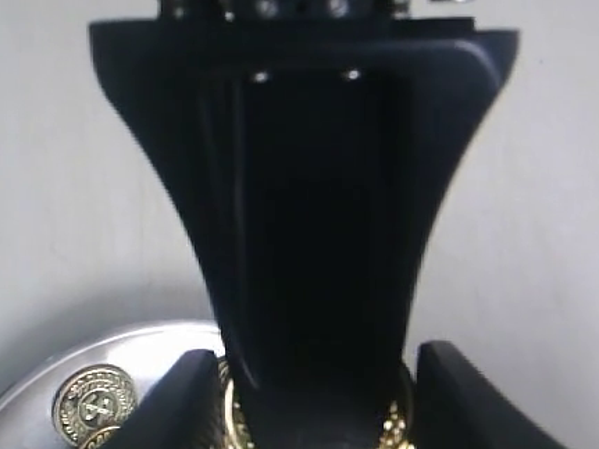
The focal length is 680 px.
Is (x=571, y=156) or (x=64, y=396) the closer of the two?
(x=64, y=396)

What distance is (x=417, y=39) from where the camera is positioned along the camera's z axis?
0.079 m

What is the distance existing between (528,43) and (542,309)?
0.607ft

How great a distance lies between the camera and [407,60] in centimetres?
8.0

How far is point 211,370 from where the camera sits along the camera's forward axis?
0.110 metres

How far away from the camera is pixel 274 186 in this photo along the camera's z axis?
0.089 m

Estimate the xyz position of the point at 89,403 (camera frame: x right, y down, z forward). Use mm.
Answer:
(-89, 76, 296)

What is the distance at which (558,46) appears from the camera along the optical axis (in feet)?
1.549

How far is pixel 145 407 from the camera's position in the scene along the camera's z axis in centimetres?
9.6

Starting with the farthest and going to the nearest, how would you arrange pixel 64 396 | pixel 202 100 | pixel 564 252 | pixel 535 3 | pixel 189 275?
pixel 535 3, pixel 564 252, pixel 189 275, pixel 64 396, pixel 202 100

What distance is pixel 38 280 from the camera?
1.016 ft

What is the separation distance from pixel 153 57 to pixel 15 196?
0.264 m

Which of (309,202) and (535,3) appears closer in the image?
(309,202)

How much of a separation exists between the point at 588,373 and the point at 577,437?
0.037 metres

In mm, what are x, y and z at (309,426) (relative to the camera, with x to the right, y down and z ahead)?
(2, 33, 115)

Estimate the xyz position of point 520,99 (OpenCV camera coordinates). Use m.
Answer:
(0.144, -0.082, 0.444)

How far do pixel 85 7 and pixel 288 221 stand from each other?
0.310 metres

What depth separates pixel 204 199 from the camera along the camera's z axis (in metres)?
0.090

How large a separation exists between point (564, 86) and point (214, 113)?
1.416ft

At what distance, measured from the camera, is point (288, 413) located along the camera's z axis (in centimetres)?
11.3

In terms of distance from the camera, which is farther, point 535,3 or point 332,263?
point 535,3

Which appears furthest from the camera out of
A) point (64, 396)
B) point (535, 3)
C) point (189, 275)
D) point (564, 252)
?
point (535, 3)

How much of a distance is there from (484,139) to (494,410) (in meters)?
0.351
